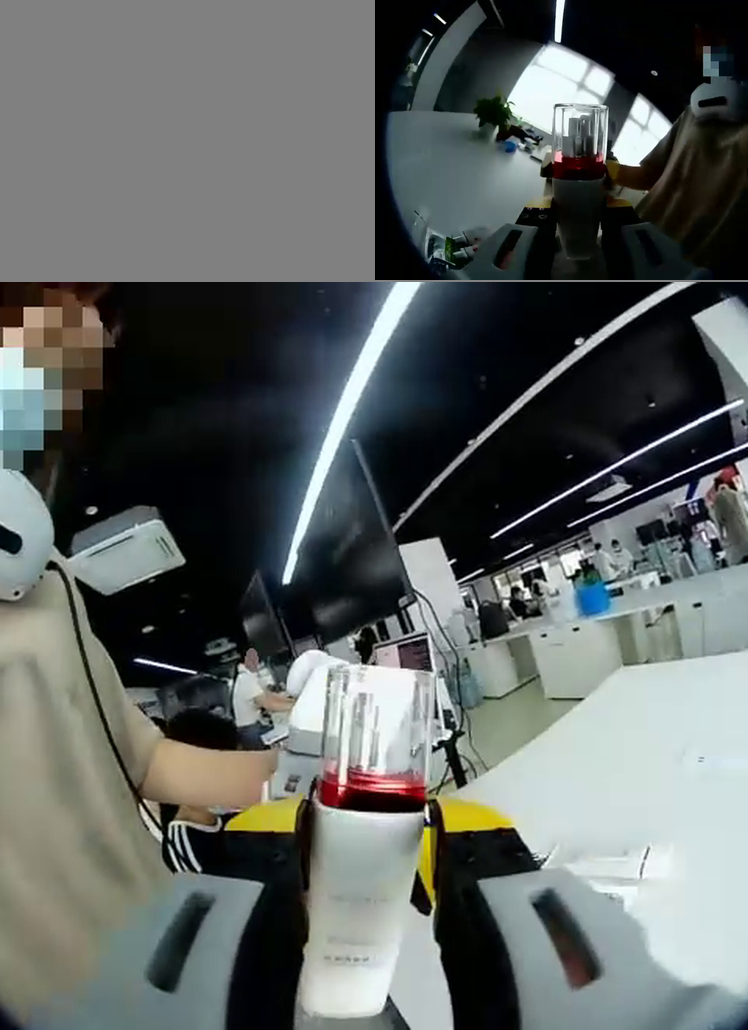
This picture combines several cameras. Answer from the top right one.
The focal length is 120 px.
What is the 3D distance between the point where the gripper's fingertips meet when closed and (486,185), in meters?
0.46

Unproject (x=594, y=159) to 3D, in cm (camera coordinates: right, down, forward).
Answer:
(1.5, 1.1, 8.6)

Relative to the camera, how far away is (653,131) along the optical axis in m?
2.43

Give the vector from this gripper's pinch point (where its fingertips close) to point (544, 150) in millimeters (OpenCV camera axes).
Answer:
(-339, 26, 1292)

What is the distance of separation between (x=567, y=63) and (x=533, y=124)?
4.605 ft

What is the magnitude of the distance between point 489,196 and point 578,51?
2.74 metres

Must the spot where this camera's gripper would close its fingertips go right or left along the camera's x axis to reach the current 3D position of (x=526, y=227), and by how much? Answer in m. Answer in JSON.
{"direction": "left", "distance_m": 0.026}

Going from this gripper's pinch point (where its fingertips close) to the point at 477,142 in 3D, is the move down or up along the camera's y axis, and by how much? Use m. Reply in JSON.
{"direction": "up", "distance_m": 0.057}

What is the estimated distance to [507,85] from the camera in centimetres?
194.4

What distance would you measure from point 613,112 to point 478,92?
2790 millimetres

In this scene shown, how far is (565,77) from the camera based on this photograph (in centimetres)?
212.7

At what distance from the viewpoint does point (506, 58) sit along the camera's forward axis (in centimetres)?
181.2

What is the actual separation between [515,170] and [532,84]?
1.97 metres

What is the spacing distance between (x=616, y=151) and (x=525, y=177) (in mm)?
2096

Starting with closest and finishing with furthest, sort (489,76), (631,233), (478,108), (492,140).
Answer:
(631,233)
(478,108)
(492,140)
(489,76)

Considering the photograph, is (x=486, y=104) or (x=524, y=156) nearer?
(x=486, y=104)

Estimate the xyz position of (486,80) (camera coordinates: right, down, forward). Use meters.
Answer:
(-1.785, -1.290, 1.798)

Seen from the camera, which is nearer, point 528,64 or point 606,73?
point 528,64

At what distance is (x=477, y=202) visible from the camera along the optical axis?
28.7 cm

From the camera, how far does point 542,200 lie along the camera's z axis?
0.10 metres

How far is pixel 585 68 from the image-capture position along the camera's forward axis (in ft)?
7.00

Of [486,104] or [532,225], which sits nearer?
[532,225]

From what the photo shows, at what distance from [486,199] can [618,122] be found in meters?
2.41

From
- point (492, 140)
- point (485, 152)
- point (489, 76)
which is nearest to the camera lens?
point (485, 152)

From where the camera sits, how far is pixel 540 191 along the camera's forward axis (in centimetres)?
58.8

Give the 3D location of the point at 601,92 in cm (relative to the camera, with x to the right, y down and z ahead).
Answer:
(54.3, -101.0, 223.0)

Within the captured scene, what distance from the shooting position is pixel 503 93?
1953mm
